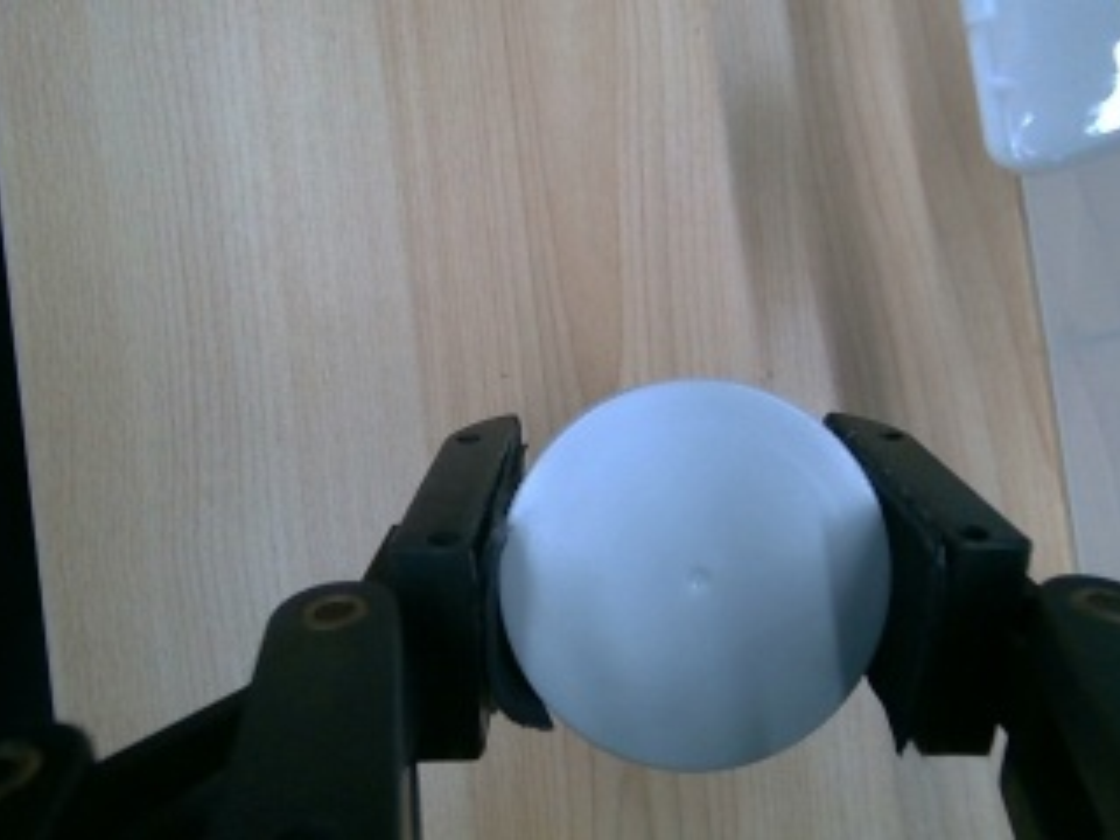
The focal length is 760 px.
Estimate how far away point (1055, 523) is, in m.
0.177
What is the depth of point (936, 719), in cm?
7.5
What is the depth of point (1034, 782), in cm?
6.6
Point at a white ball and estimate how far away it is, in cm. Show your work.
Position in the image: (698, 568)
Edge pixels: (502, 575), (887, 575)
Size in the image = 887 - 502 = 385 px
Real size ~ 4.0 cm
Depth = focal length * real size / size in the image = 760 * 4.0 / 385 = 7.9 cm
